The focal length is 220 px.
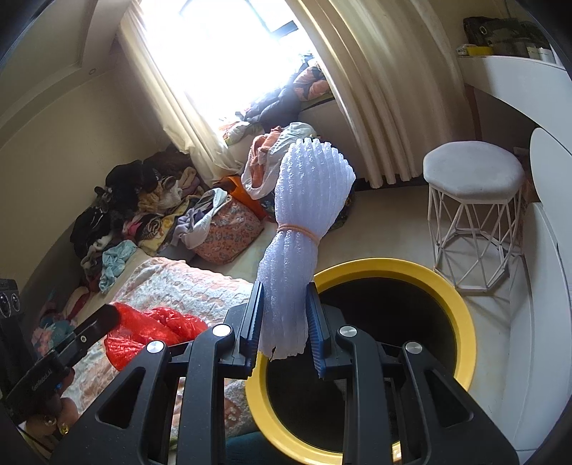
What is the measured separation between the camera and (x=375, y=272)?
279 mm

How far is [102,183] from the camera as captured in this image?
1752mm

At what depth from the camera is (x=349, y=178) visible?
14.5cm

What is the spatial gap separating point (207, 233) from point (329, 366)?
1.420 meters

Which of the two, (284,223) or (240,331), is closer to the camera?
(240,331)

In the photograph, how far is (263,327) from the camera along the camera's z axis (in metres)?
0.105

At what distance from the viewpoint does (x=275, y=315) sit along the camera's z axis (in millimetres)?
106

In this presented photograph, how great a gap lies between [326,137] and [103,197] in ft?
6.100

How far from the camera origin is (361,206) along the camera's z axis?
4.189ft

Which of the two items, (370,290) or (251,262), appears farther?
(251,262)

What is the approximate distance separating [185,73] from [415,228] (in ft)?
6.668

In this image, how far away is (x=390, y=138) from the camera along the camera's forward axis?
3.063ft

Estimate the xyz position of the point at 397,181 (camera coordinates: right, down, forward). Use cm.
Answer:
(68.5, -32.2, 118.4)

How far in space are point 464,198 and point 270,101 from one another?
1298 mm

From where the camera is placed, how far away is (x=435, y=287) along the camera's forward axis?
0.208m

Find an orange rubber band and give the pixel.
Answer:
[300,228]

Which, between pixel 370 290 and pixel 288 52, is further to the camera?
pixel 288 52

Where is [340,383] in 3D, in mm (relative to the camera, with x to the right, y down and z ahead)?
(102, 273, 325)
